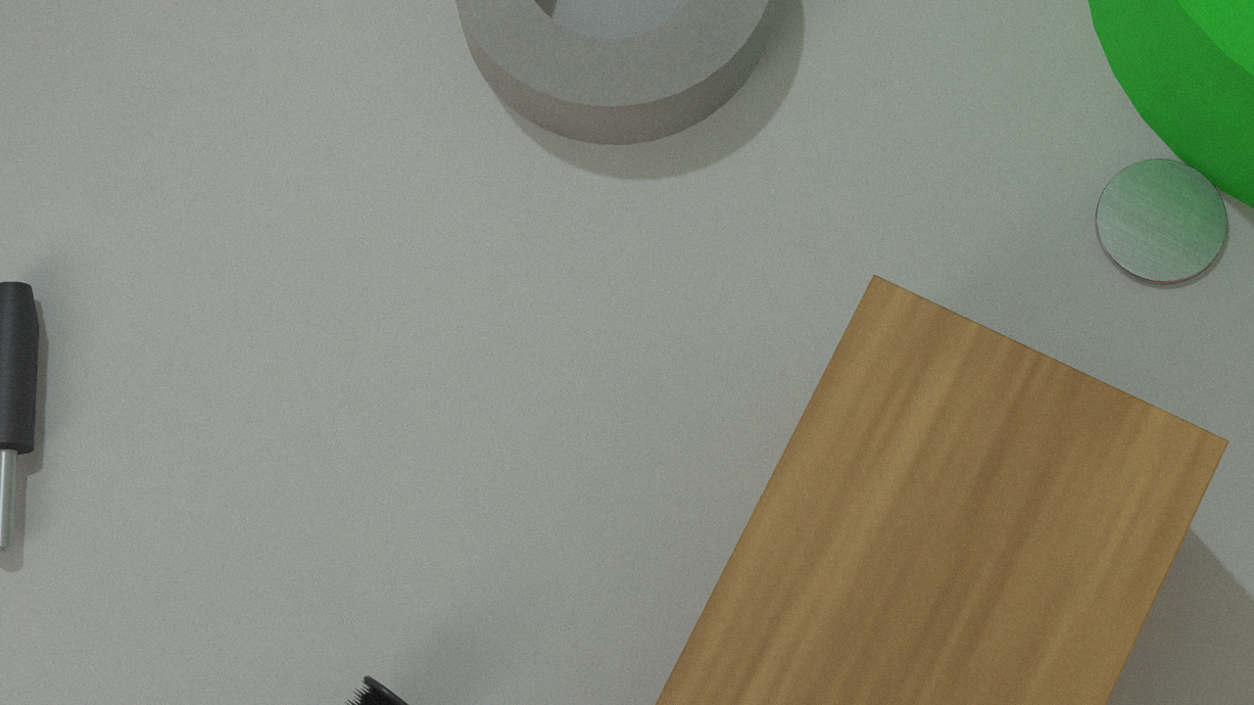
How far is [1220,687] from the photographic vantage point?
1.490ft

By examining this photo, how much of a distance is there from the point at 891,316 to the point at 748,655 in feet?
0.186

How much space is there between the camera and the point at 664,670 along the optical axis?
458 mm

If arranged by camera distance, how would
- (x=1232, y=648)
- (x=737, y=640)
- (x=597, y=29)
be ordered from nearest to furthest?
(x=737, y=640) < (x=1232, y=648) < (x=597, y=29)

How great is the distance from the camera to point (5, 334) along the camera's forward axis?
46.9 cm

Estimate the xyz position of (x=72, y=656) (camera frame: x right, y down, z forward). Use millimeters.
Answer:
(-93, 51, 463)

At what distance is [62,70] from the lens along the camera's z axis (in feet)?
1.614

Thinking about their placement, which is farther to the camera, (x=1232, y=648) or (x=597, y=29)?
(x=597, y=29)

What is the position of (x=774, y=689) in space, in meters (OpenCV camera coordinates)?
(0.022, 0.050, 0.406)

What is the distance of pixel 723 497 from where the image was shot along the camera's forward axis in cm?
46.6

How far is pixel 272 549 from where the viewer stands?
1.531 feet

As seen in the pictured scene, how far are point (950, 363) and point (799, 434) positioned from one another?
0.084ft

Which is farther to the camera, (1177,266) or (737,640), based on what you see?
(1177,266)

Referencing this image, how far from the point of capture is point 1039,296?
18.65 inches

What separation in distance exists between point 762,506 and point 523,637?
0.214 feet

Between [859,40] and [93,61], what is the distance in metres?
0.137

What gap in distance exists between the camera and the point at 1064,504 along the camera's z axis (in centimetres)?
41.2
